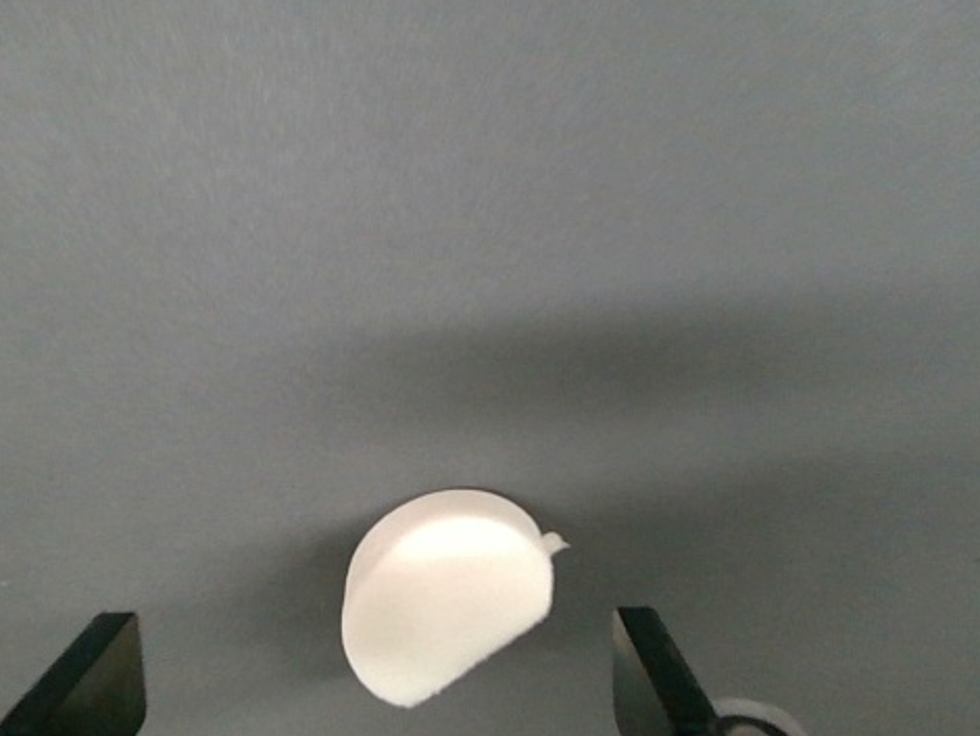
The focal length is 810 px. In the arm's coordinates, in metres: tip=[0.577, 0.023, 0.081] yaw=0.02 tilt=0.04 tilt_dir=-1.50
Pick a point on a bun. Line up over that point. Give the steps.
Bun: pixel (447, 593)
Where the gripper would land: (396, 535)
Gap right in the picture: about 0.015 m
Gap up in the picture: about -0.015 m
Picture right, in the arm's axes = (cos(yaw), sin(yaw)) = (cos(0.02), sin(0.02)) = (1.000, 0.020)
Picture up, in the arm's axes = (-sin(yaw), cos(yaw)) = (-0.020, 1.000)
Move = gap right * picture right + gap up * picture up = 0.015 * (1.000, 0.020) + (-0.015) * (-0.020, 1.000) = (0.015, -0.015) m
New position = tip + move = (0.577, 0.023) + (0.015, -0.015) = (0.592, 0.008) m
Length of the move = sqrt(0.015^2 + (-0.015)^2) = 0.021 m
Lined up already (within 0.02 m)? 0.021 >= 0.02, so no
